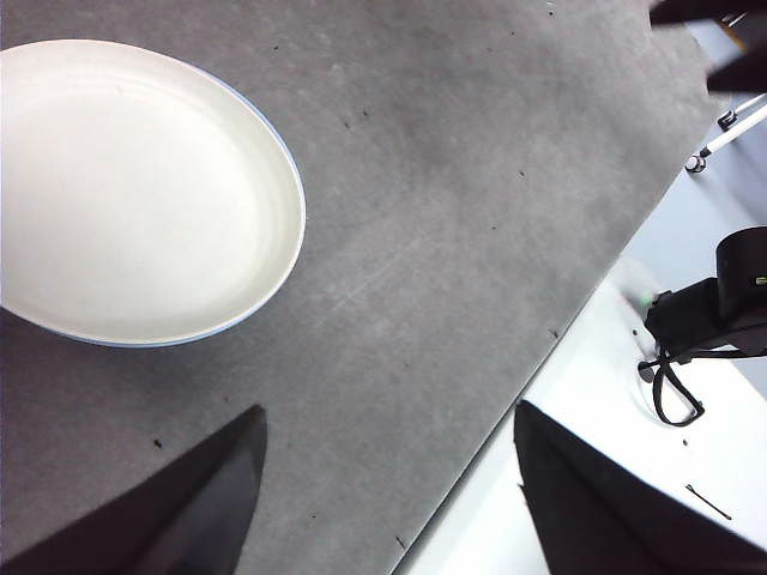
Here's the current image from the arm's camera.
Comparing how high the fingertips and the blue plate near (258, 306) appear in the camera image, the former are lower.
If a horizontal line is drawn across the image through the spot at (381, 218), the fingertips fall below it.
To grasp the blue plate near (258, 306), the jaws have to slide left.
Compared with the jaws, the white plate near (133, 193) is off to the left.
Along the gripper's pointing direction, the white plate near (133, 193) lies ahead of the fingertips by 22.0 cm.
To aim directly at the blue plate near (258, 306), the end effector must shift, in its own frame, down.
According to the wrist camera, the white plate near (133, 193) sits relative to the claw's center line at 1.0 cm up.
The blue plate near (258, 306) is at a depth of 30.2 cm.
